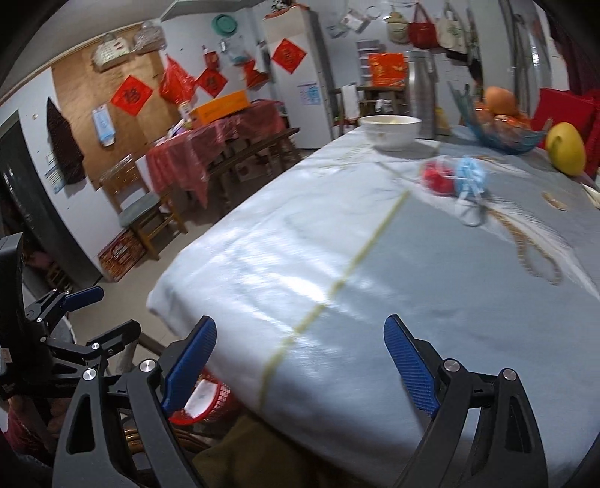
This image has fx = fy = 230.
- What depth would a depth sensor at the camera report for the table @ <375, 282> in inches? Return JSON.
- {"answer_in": 7.0}
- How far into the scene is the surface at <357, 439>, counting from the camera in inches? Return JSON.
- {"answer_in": 4.2}
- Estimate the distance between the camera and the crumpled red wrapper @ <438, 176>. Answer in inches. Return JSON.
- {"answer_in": 9.3}
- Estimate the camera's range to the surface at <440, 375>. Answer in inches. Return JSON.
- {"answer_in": 2.5}
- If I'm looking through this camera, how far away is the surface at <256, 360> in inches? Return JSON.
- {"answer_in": 6.0}
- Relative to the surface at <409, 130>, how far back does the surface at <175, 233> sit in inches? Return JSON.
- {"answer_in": 60.4}
